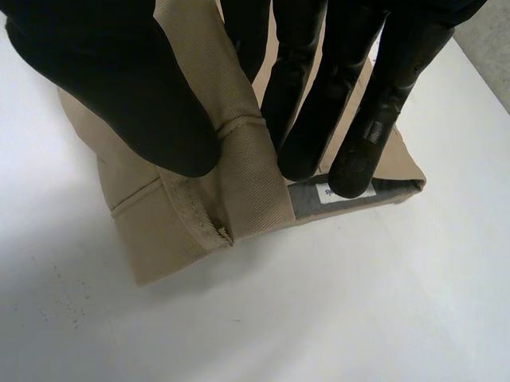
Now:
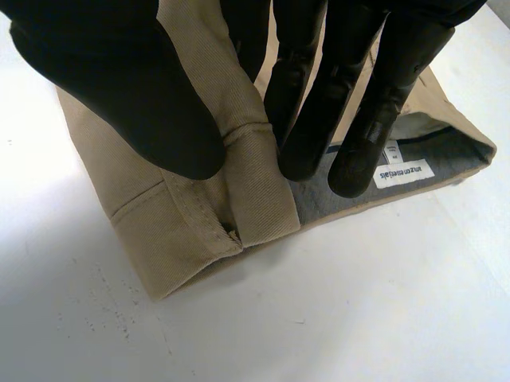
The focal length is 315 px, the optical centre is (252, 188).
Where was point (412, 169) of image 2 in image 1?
hidden
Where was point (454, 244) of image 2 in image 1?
[388, 256]
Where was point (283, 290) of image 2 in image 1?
[225, 291]
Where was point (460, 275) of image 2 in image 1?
[391, 284]
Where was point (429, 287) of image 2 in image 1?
[360, 293]
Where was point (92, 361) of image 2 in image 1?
[43, 348]
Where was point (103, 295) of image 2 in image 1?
[57, 290]
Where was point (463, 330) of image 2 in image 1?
[386, 332]
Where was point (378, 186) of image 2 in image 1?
[322, 201]
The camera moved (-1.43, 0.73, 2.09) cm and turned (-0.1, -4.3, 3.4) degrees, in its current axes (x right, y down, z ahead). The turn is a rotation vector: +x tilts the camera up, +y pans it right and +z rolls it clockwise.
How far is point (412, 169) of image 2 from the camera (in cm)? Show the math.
Match in image 1: hidden, so can't triangulate
Depth by eye: about 24.8 cm
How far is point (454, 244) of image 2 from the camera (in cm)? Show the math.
Match in image 1: (388, 256)
Lens distortion: small
Corrected for the turn = (388, 256) rotated by (0.1, 4.3, -3.4) degrees = (421, 249)
Parallax in x = 421 - 454 = -33 px
Pixels from centre = 421 - 252 = 169 px
Depth = (focal length * move right - pixels from centre * move ahead) / parallax = (315 * (-1.43) - 169 * 2.09) / (-33) = (-450.45 - 353.21) / (-33) = -803.66 / (-33) = 24.4 cm
